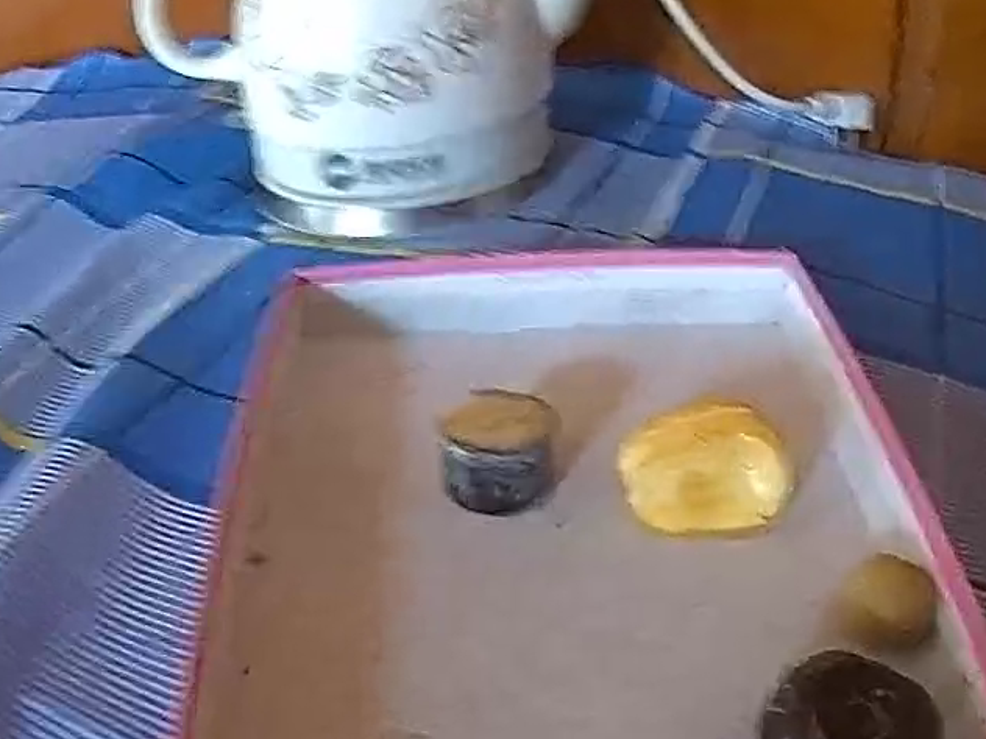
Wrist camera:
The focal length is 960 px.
With x set to the small yellow fruit located at x=704, y=470's center column, would img[:, x:] contain the dark round fruit located at x=852, y=736's center? Return JSON. -> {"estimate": "yes"}
Rotate this picture by 180°. Which side is the dark round fruit located at x=852, y=736 on relative to the small yellow fruit located at x=704, y=470, left or right? Return JSON. -> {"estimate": "left"}
